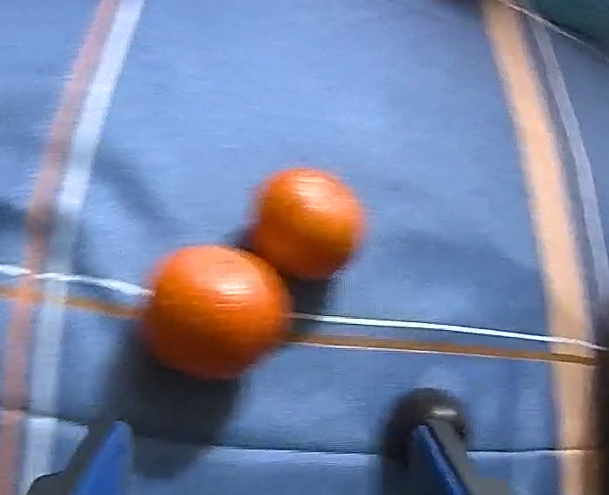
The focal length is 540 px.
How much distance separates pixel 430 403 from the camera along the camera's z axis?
0.160 meters

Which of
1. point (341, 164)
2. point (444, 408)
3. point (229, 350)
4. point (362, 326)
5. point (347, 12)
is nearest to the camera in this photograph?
point (229, 350)

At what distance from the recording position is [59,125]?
0.576 ft

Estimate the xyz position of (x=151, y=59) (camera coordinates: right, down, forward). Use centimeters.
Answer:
(-6.1, -7.7, 20.1)

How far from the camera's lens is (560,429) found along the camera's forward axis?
0.194 metres

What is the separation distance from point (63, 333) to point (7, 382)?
0.023 metres

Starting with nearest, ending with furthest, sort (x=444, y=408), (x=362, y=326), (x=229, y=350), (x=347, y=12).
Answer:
(x=229, y=350) → (x=444, y=408) → (x=362, y=326) → (x=347, y=12)

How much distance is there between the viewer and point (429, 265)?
20.2 cm

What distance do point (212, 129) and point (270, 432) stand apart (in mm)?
111

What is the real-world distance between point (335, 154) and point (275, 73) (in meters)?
0.045

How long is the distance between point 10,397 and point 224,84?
0.141 metres

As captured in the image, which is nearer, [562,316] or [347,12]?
[562,316]

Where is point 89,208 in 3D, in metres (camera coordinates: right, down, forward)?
(-0.071, -0.014, 0.167)

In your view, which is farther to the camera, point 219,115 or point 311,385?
point 219,115

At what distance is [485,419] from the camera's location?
7.25 inches

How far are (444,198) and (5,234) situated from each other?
6.65 inches

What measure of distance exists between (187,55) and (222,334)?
12.8 centimetres

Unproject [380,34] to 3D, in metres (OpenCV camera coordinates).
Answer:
(0.039, -0.107, 0.250)

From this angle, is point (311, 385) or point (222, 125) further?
point (222, 125)

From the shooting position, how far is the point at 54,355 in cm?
14.4

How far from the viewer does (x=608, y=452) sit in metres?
0.198

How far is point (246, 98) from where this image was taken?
20.7 cm

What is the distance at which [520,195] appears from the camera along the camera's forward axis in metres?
0.236
